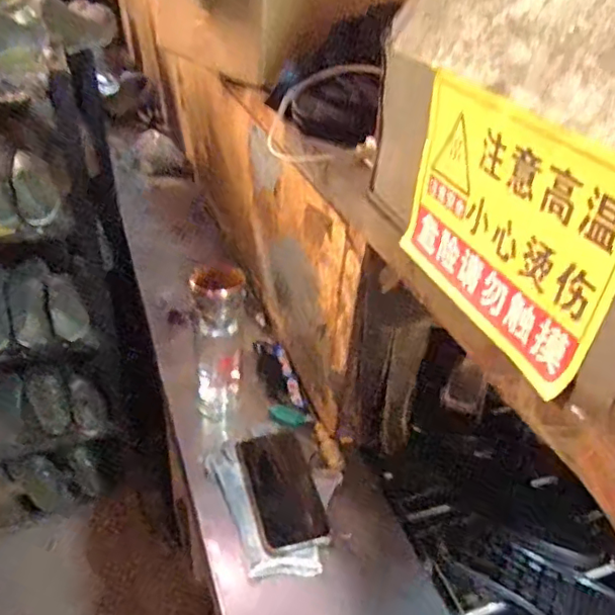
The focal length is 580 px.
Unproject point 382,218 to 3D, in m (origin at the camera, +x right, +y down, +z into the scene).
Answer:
(0.069, -0.081, 0.533)

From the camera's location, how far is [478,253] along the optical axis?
0.41 m

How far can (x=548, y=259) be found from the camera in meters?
0.35

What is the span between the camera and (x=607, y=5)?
12.46 inches

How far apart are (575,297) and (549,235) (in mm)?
41

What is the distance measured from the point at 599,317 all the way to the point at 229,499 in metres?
0.48

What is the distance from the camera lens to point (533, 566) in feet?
2.20

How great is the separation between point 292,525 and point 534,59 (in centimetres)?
52.2

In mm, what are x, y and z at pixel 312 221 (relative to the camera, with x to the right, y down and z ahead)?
(6, -106, 714)

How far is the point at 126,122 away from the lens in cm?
166.0

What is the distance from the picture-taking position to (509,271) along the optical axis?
1.268 feet

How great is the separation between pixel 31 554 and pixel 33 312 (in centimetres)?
59.9

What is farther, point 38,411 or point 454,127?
point 38,411

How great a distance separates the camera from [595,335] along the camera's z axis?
12.90 inches

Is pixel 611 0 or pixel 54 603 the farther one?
pixel 54 603

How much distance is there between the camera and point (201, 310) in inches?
27.84

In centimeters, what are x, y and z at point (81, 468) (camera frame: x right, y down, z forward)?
(-47.3, 33.7, 121.3)

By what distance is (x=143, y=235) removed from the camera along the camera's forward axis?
46.95 inches

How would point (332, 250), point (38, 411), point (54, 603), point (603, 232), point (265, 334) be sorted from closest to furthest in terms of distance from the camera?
point (603, 232) < point (332, 250) < point (265, 334) < point (38, 411) < point (54, 603)

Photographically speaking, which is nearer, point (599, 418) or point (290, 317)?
point (599, 418)

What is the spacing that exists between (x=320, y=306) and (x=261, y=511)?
0.25 metres

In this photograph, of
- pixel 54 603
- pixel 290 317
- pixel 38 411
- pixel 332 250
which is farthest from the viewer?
pixel 54 603

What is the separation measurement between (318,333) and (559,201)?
446 mm
